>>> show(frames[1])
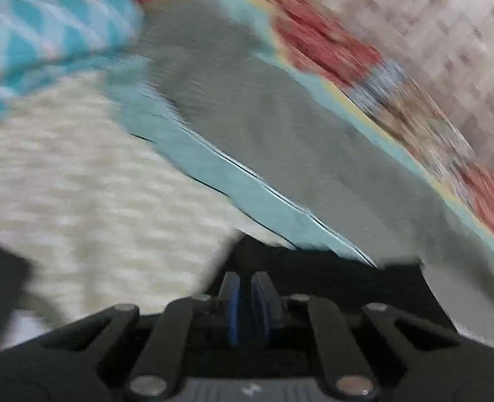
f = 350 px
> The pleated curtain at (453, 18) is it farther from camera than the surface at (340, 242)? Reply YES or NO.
YES
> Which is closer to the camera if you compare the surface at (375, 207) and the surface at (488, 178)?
Closer: the surface at (375, 207)
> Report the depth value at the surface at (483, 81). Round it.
About 108 centimeters from the camera.
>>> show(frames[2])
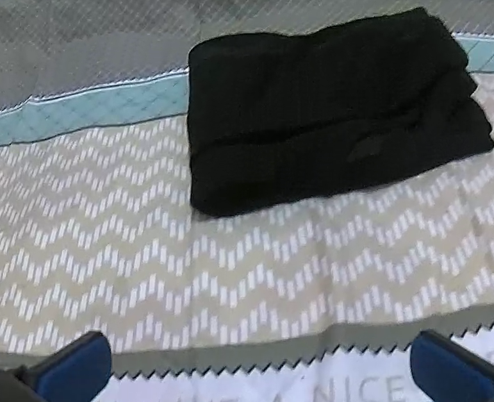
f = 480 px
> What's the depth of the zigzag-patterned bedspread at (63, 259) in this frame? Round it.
That's 39 centimeters.
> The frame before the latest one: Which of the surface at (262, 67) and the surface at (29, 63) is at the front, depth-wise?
The surface at (29, 63), I think.
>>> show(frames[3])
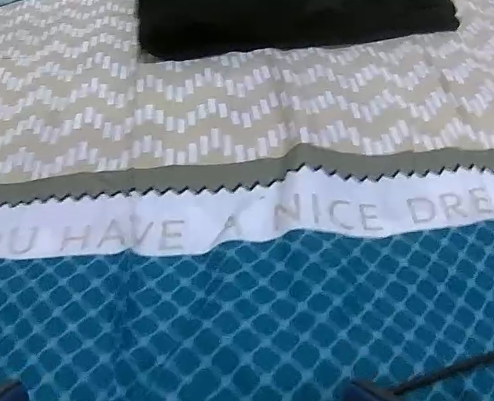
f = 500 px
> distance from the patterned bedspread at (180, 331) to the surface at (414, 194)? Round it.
~15 centimeters
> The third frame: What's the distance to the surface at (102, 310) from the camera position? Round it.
It's roughly 22 centimeters from the lens.
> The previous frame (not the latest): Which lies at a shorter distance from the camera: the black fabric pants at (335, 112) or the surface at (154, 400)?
The surface at (154, 400) sits closer.
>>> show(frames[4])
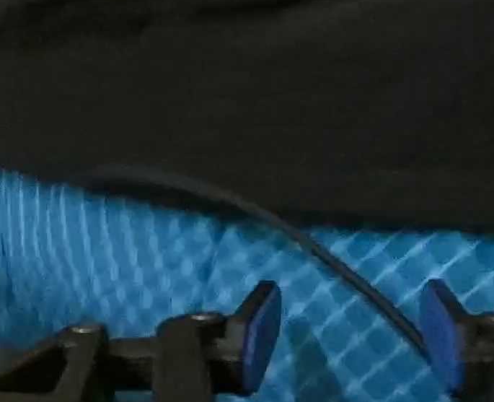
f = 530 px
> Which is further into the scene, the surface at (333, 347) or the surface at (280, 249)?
The surface at (280, 249) is further away.
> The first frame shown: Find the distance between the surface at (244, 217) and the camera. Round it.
The surface at (244, 217) sits about 42 centimeters away.
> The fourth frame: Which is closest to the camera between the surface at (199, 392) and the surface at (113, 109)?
I'd say the surface at (199, 392).
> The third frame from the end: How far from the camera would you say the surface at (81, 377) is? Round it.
The depth is 12 centimeters.
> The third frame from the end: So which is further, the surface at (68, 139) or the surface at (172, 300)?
The surface at (68, 139) is the farther one.
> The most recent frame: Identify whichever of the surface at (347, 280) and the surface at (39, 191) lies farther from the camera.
I'd go with the surface at (39, 191).
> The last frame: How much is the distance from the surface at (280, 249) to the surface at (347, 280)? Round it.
Approximately 3 centimeters.
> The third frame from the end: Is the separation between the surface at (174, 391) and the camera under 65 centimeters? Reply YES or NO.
YES
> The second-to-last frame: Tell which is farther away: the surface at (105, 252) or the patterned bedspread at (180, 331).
The surface at (105, 252) sits farther back.
